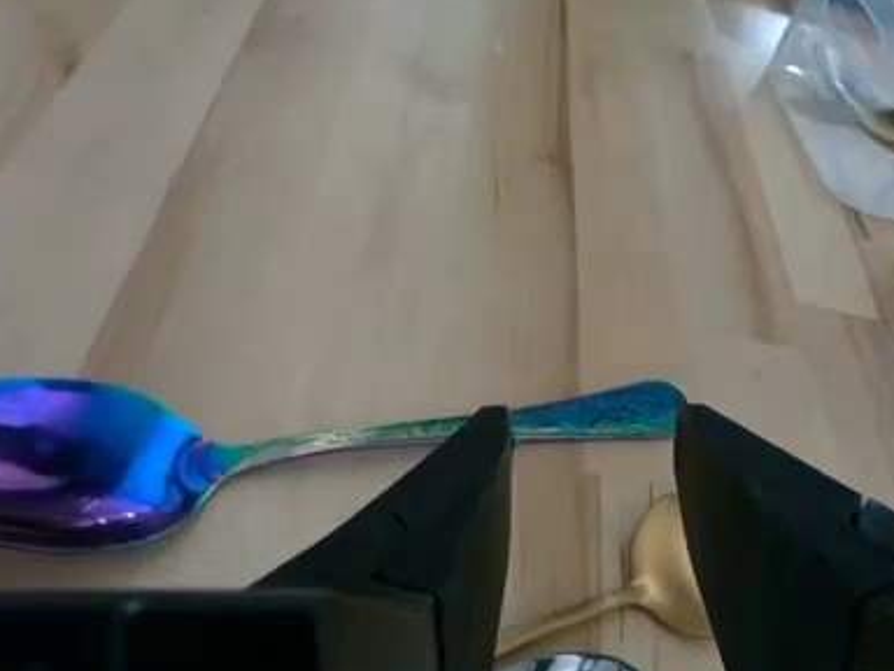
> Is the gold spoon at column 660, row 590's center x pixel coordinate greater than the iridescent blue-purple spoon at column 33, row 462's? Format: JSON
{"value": "yes"}
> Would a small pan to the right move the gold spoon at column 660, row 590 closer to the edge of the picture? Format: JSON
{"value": "no"}
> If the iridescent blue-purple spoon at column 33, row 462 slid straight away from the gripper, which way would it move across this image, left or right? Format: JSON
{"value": "left"}
